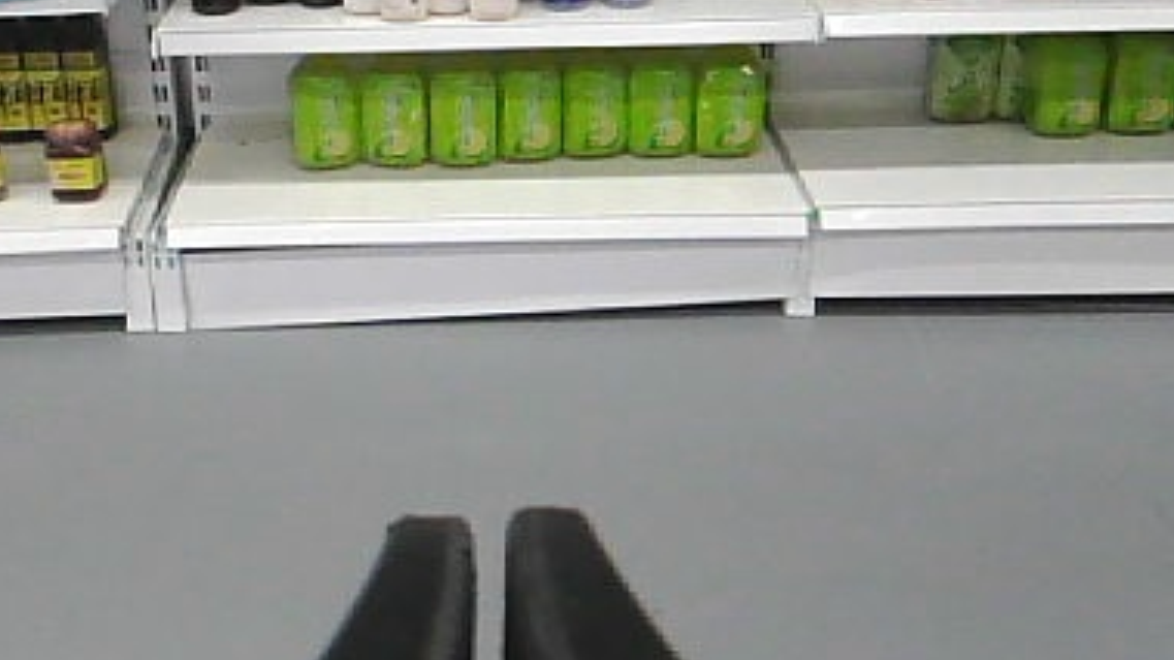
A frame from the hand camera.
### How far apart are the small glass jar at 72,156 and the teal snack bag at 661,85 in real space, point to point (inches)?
32.8 inches

